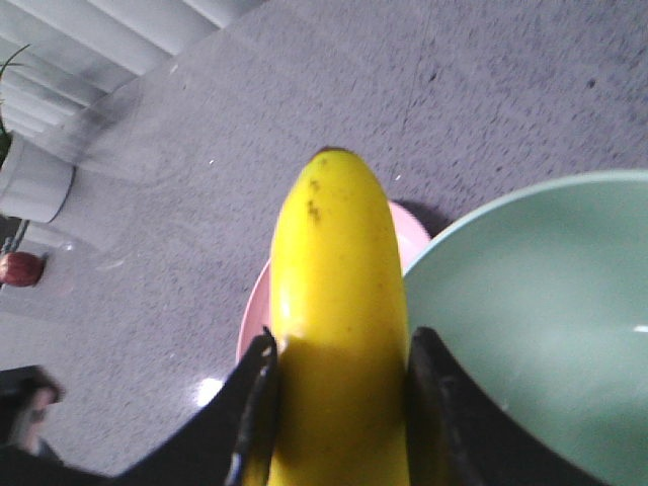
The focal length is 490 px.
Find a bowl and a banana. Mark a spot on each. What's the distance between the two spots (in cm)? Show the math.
Bowl: at (530, 288), depth ≈ 23.7 cm
Banana: at (338, 308), depth ≈ 10.2 cm
Difference across the image ≈ 9.4 cm
Depth difference = 23.7 − 10.2 = 13.5 cm
Distance = √(difference across the image² + depth difference²) = √(9.4² + 13.5²) = 16.5 cm
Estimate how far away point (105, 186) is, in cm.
93.9
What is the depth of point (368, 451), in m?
0.098
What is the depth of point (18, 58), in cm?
103.9
